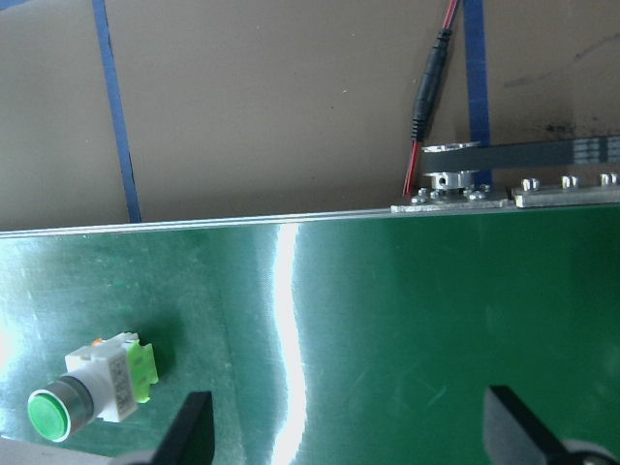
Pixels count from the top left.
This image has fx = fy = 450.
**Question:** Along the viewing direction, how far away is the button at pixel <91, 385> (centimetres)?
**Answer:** 23.5 cm.

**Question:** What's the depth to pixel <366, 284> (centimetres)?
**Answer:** 21.3 cm.

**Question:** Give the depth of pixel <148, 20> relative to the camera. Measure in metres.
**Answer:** 0.296 m.

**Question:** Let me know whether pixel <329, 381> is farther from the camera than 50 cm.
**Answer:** Nope.

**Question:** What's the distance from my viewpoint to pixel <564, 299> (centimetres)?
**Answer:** 18.5 cm.

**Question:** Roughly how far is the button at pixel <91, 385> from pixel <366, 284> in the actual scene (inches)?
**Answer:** 6.1 in.

